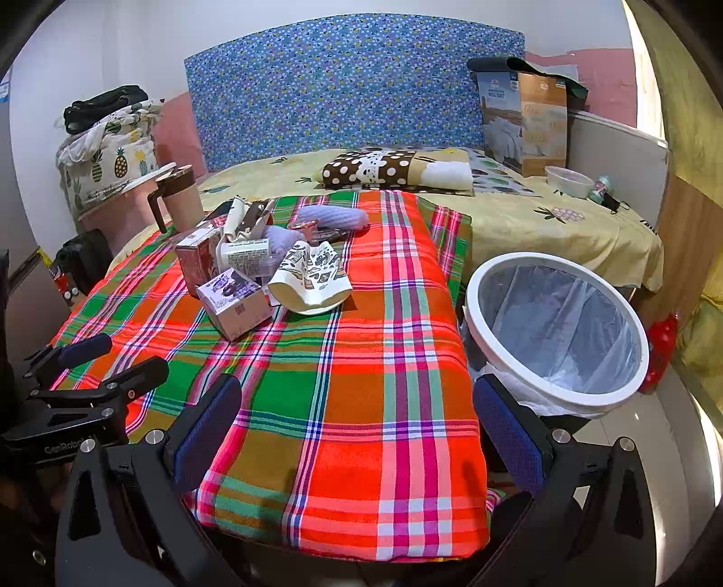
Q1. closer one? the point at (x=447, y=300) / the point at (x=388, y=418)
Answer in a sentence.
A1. Of the point at (x=447, y=300) and the point at (x=388, y=418), the one in front from the camera's view is the point at (x=388, y=418).

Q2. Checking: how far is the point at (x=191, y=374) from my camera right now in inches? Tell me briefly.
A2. The depth at the point at (x=191, y=374) is 8.3 inches.

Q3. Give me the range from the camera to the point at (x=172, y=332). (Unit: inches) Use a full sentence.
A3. The distance between the camera and the point at (x=172, y=332) comes out to 10.3 inches.

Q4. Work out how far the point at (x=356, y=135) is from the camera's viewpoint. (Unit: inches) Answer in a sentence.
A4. The point at (x=356, y=135) appears at a camera distance of 51.4 inches.

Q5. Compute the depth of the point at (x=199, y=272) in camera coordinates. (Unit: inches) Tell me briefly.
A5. The point at (x=199, y=272) is at a depth of 11.1 inches.

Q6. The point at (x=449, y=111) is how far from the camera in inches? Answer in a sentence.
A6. In camera coordinates, the point at (x=449, y=111) has a depth of 46.3 inches.

